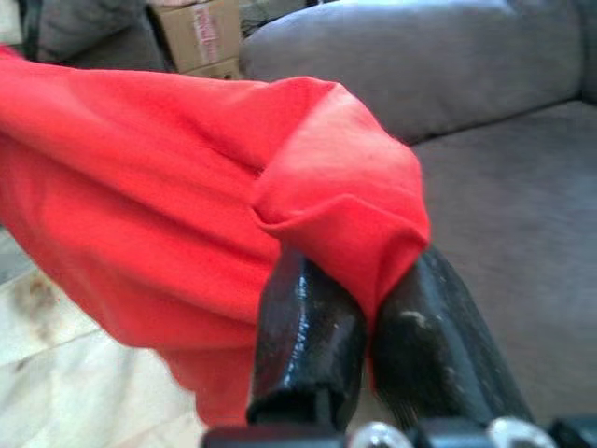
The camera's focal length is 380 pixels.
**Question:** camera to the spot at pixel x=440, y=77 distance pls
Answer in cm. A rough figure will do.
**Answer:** That's 56 centimeters.

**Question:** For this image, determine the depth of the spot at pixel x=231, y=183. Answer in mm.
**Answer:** The depth is 115 millimeters.

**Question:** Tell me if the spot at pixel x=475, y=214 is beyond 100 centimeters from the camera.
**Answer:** No.

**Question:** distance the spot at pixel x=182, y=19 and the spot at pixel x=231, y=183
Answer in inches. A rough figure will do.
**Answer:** About 47 inches, straight-line.

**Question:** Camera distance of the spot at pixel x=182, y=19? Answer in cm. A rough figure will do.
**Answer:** Maybe 110 centimeters.

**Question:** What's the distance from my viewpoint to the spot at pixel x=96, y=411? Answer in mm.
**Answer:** It's roughly 814 millimeters from the lens.

